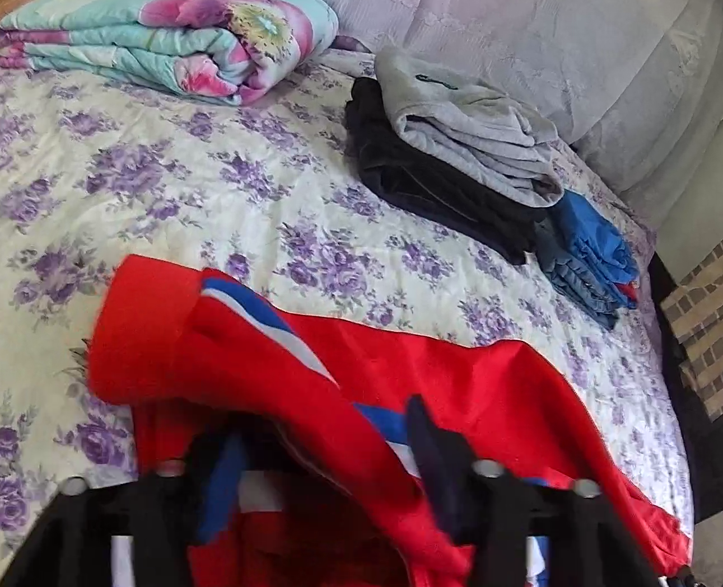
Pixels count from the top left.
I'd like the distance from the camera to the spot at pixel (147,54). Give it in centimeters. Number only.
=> 23.8
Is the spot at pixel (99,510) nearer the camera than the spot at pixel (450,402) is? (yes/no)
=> Yes
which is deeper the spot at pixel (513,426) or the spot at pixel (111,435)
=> spot at pixel (513,426)
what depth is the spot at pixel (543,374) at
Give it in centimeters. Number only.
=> 23.7
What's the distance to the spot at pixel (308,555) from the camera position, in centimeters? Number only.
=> 10.1
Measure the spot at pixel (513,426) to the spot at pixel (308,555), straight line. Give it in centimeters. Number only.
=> 18.1
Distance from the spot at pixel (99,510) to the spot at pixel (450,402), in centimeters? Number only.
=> 19.8
